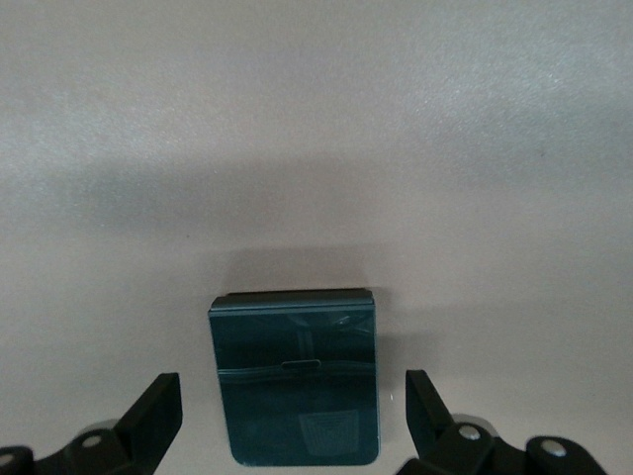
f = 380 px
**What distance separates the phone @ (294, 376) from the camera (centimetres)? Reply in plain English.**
I'd say 16.6 cm.

